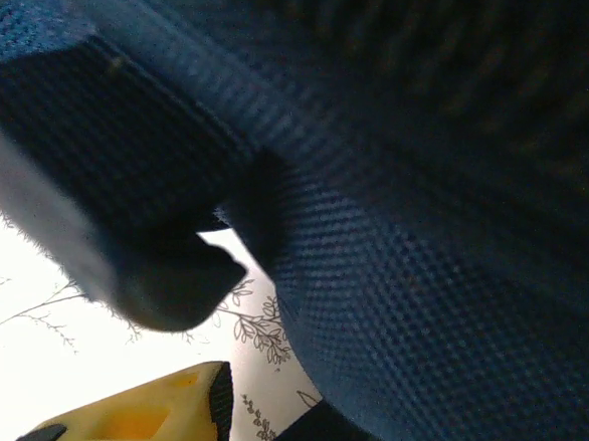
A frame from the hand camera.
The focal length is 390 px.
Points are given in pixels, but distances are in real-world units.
straight-line distance pixel <17, 276> to pixel <10, 362>	3.1 cm
distance from camera to pixel <68, 381>	12.8 cm
Euclidean distance pixel <139, 350> to pixel <68, 316>	3.3 cm
pixel <10, 362> depth value	13.7 cm
depth reading for pixel <139, 350>	12.3 cm
estimated depth of pixel <17, 276>	14.8 cm
distance from pixel <10, 422> to pixel <59, 386>	2.2 cm
pixel <68, 316> distance from viewpoint	13.5 cm
